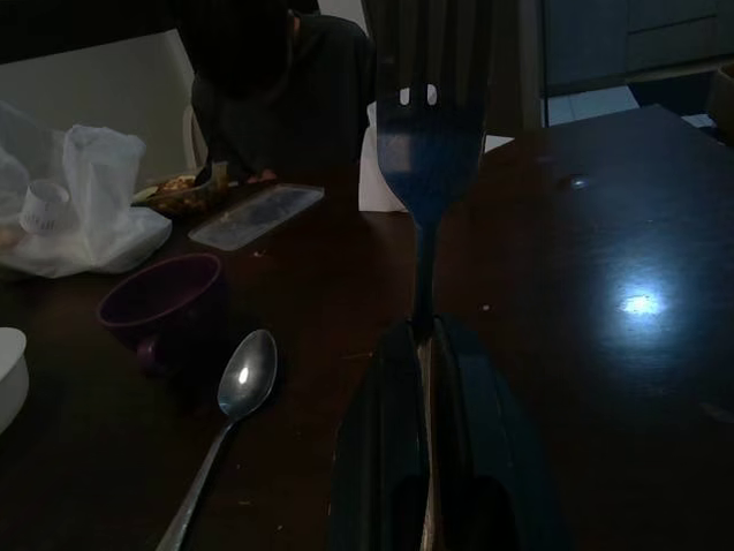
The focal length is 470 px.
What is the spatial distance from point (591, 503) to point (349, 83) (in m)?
0.88

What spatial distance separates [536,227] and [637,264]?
10.0cm

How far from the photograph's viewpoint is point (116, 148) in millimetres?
582

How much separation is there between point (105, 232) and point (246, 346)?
32.6 centimetres

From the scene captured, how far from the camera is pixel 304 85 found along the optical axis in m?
0.92

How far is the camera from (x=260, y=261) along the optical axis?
1.645 feet

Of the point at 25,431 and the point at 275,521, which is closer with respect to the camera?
the point at 275,521

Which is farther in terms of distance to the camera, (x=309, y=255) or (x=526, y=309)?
(x=309, y=255)

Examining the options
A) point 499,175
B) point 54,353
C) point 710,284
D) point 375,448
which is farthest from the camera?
point 499,175

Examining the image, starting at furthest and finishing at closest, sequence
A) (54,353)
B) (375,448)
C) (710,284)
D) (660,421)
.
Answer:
(54,353) > (710,284) > (660,421) > (375,448)

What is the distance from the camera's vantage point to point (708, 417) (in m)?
0.22

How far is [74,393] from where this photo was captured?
369mm

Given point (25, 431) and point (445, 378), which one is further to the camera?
point (25, 431)

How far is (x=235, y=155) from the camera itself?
1028 millimetres

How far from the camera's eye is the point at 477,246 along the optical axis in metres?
0.41

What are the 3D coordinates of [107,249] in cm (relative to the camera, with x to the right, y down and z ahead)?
(-30.0, -3.0, 54.0)

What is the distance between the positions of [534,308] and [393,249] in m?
0.16

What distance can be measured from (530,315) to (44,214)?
55.0cm

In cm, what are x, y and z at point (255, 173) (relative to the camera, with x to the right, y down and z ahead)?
(-24.7, -22.5, 103.4)

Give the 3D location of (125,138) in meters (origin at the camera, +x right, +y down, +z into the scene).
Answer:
(-0.312, -0.176, 0.601)

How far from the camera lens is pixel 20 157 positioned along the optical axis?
0.61 meters

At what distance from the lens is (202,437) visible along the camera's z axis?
29.3 centimetres

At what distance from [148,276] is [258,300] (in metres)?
0.09
